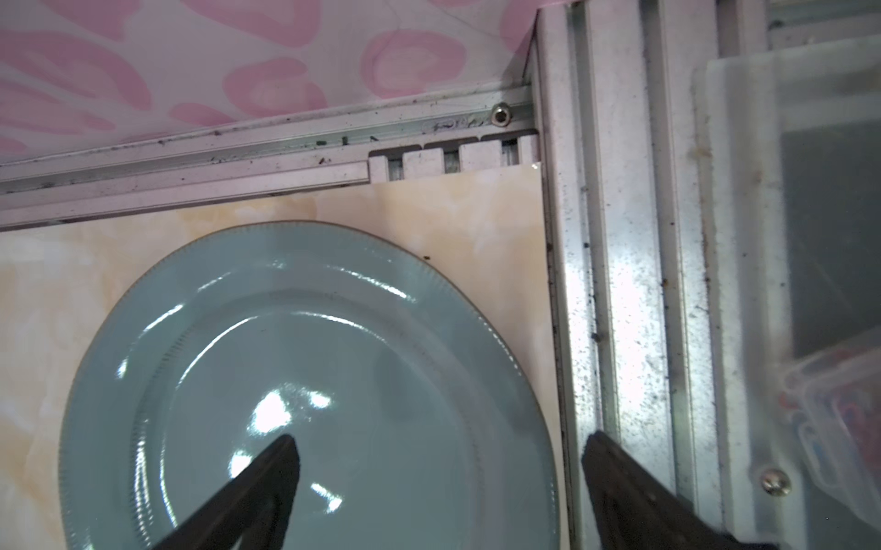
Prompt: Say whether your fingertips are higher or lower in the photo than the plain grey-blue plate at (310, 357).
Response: lower

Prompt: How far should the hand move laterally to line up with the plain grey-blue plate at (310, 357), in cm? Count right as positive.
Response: -6.0

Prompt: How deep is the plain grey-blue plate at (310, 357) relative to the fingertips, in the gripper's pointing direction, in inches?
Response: 2.2

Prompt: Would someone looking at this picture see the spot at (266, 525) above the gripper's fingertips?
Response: no

